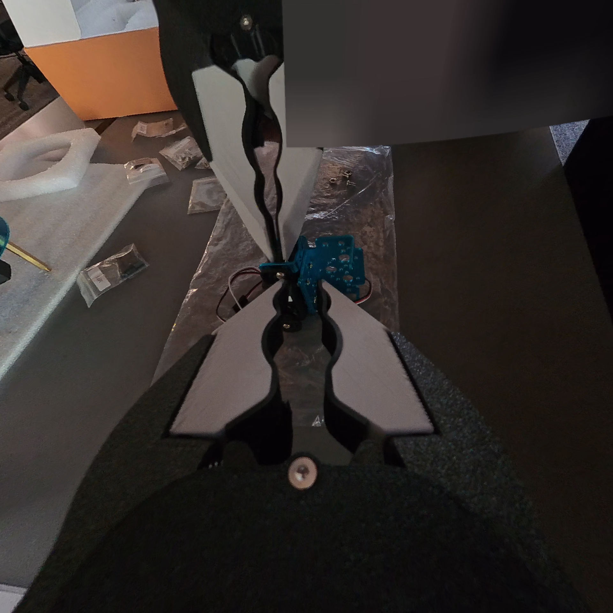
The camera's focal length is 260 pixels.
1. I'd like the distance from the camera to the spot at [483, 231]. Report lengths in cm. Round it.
22
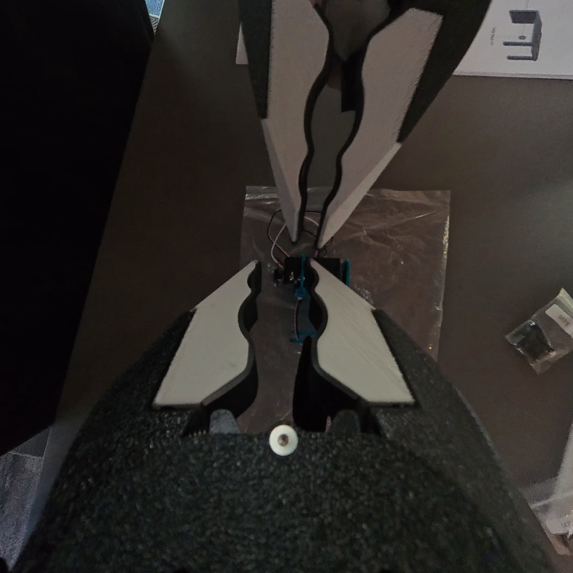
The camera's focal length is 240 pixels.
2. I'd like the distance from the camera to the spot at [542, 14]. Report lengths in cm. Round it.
20
